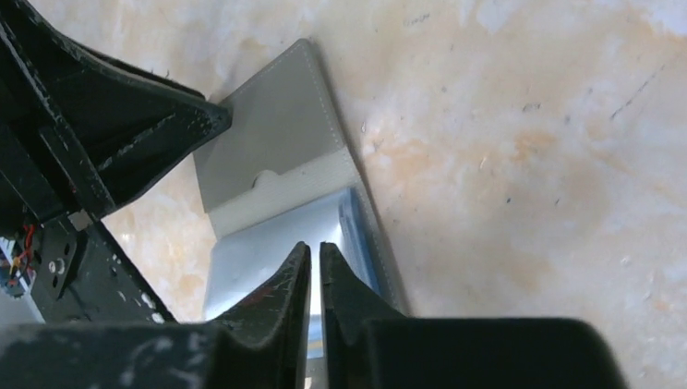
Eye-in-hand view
depth to the surface at x=33, y=71:
13 cm
closest to lens, the surface at x=649, y=372 or the surface at x=205, y=197:
The surface at x=649, y=372
estimated depth of the surface at x=536, y=161:
15 cm
measured depth of the surface at x=523, y=145:
16 cm
est. distance the surface at x=205, y=197 to the surface at x=313, y=171:
8 cm
distance from camera to the surface at x=313, y=171:
20 cm
